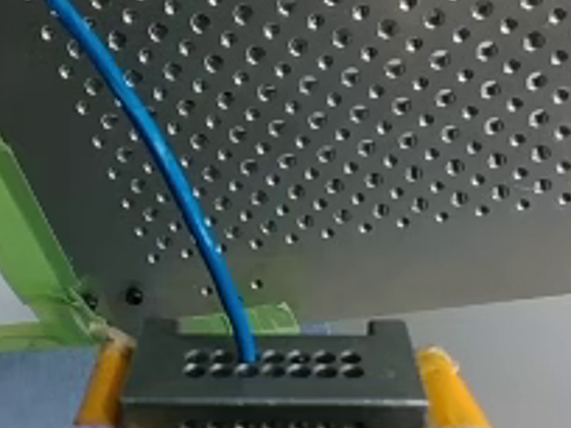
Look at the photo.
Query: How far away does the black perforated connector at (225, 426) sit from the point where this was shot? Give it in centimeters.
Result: 12.2 cm
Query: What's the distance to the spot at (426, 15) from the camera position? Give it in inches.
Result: 14.6 in
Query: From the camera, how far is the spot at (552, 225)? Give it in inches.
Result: 17.3 in
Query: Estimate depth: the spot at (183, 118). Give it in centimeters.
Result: 41.1 cm
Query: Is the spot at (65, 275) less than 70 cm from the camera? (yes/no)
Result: yes
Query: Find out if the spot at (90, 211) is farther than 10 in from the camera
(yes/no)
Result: yes
